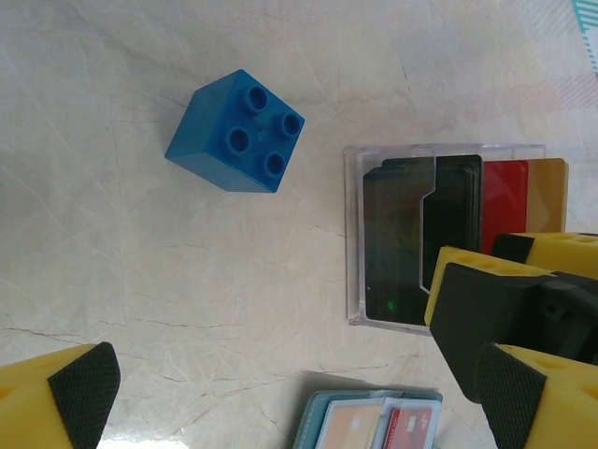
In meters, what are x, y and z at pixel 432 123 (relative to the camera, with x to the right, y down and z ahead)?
(0.099, -0.073, 0.261)

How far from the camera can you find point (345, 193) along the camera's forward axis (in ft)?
0.696

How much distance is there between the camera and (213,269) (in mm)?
165

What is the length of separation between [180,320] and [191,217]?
4.4cm

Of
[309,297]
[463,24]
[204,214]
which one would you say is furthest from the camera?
[463,24]

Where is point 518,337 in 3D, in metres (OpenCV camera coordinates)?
(0.078, 0.039, 0.126)

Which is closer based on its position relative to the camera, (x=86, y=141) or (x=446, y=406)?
(x=86, y=141)

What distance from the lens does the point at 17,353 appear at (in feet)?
0.400

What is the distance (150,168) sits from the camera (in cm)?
14.4

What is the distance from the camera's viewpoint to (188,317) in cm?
15.9

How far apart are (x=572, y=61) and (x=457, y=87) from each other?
271 millimetres

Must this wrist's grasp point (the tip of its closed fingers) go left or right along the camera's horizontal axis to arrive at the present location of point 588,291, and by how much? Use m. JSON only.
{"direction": "right", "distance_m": 0.093}

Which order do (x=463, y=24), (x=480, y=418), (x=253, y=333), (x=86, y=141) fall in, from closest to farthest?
(x=86, y=141) → (x=253, y=333) → (x=463, y=24) → (x=480, y=418)

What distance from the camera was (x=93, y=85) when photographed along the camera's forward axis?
12.9cm

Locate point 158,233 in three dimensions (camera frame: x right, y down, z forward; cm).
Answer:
(-5.5, 0.3, 14.8)

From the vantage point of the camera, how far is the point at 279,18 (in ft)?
0.574

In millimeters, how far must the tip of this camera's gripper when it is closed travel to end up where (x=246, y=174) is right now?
65

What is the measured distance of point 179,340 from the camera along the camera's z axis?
0.157 meters

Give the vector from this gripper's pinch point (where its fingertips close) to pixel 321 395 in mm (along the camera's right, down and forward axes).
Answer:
(14, 56, 105)

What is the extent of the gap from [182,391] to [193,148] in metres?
0.106

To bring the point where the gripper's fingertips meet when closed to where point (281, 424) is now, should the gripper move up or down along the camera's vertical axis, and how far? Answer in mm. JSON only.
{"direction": "down", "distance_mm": 72}

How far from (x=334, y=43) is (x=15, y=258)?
17.6 cm

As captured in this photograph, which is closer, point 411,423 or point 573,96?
point 411,423

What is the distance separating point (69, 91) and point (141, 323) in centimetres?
9.0

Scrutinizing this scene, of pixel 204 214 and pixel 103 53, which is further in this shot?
pixel 204 214

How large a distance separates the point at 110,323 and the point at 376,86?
189mm

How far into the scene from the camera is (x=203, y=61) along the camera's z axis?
153 mm
